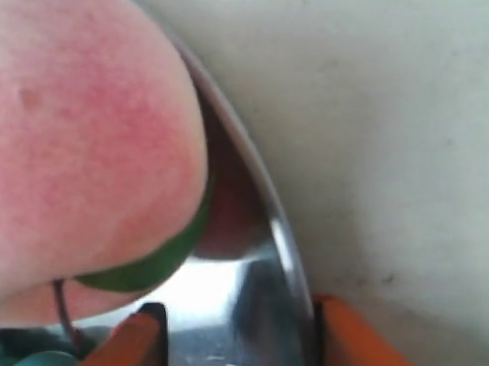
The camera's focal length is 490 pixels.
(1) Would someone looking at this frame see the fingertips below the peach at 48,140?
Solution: yes
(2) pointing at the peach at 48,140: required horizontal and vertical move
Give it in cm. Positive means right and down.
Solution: [-3.1, -5.5]
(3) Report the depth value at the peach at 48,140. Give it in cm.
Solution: 7.7
